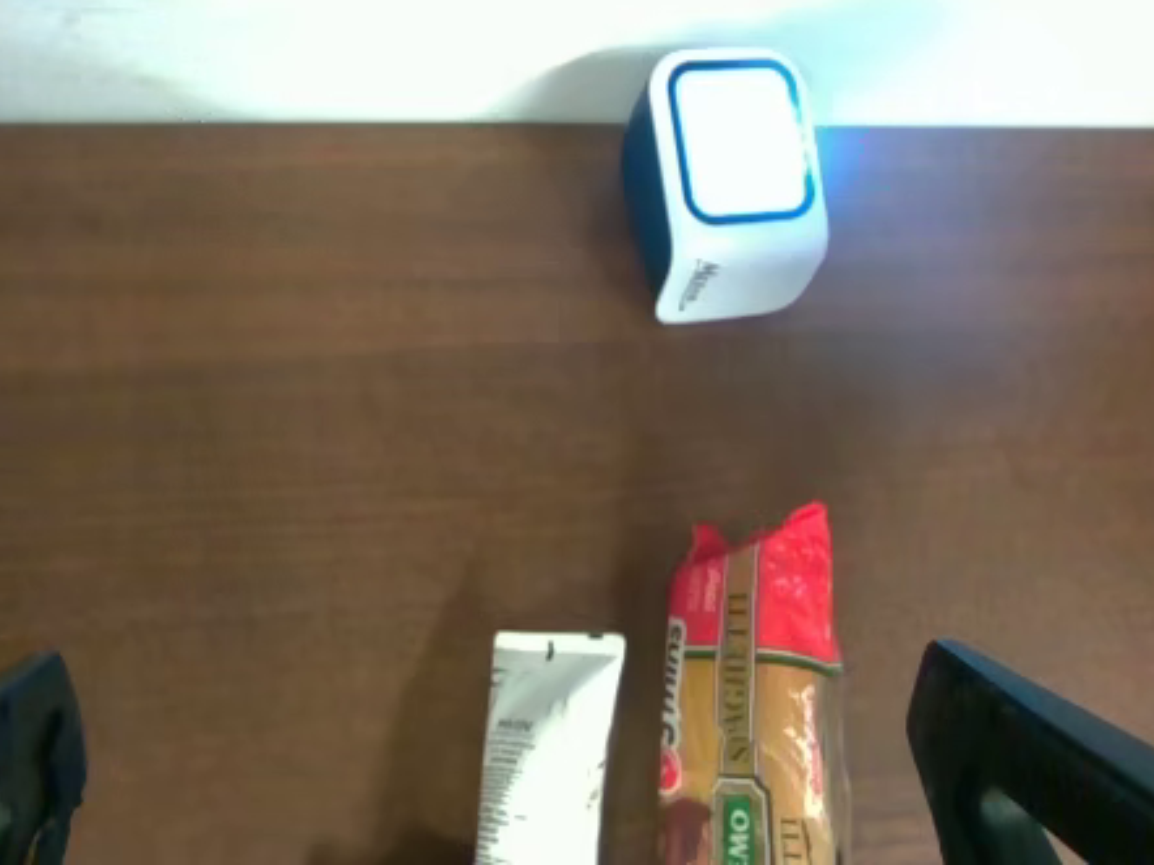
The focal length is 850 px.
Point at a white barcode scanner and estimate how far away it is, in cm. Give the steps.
Position in the image: (721, 176)
Opposite edges: (703, 50), (741, 314)
Apparent size = sqrt((741 - 703)**2 + (314 - 50)**2) = 267 px
True size ~ 14.4 cm
Distance = focal length * true size / apparent size = 850 * 14.4 / 267 = 45.8 cm
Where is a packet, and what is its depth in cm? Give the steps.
Position in the image: (750, 704)
Opposite edges: (667, 684), (836, 684)
Apparent size = 836 - 667 = 169 px
True size ~ 7.1 cm
Distance = focal length * true size / apparent size = 850 * 7.1 / 169 = 35.7 cm
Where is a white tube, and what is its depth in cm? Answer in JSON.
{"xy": [554, 667], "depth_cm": 34.1}
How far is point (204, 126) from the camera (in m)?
0.488
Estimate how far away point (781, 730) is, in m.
0.342
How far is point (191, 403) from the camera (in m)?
0.420
